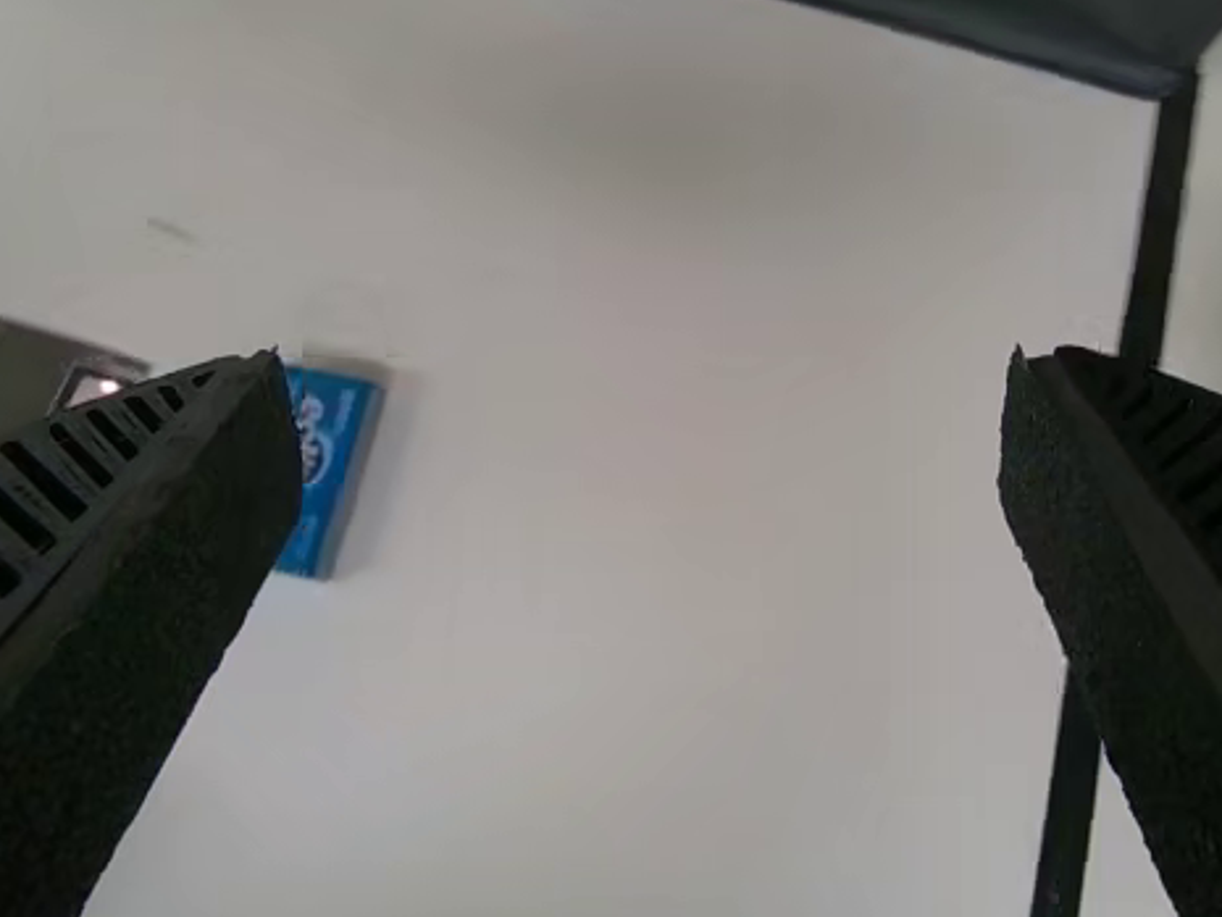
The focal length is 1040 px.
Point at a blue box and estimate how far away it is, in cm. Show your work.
Pixel: (335, 405)
Endpoints: (323, 577), (334, 373)
Apparent size = sqrt((334 - 323)^2 + (577 - 373)^2) = 204 px
Real size ≈ 7.8 cm
Depth = focal length * real size / apparent size = 1040 * 7.8 / 204 = 39.8 cm
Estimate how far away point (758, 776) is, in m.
0.385
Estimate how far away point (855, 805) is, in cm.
38.3
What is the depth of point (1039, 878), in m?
0.378
